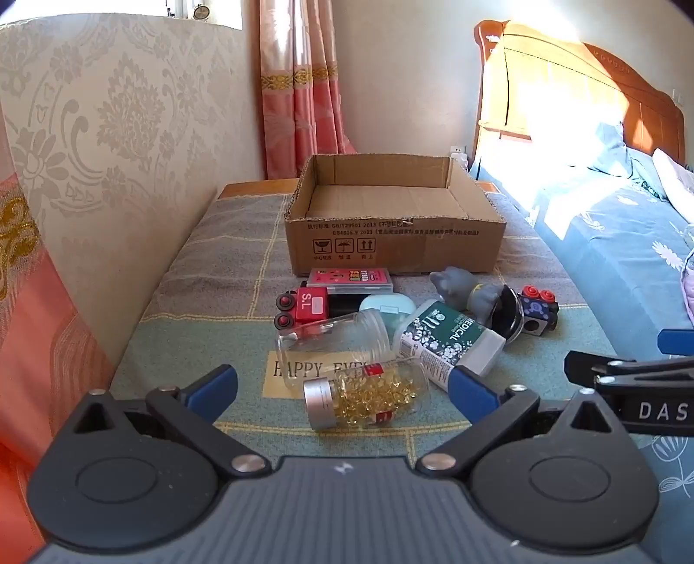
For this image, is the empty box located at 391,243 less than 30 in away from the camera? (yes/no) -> Yes
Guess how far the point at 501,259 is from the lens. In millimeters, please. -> It's about 407 mm away.
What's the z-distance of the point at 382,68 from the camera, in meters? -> Estimated at 1.241 m.
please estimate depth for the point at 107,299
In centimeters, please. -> Approximately 28.0 cm.
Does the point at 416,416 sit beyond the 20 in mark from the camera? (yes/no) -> No
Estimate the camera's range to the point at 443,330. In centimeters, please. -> Looks like 26.5 cm.
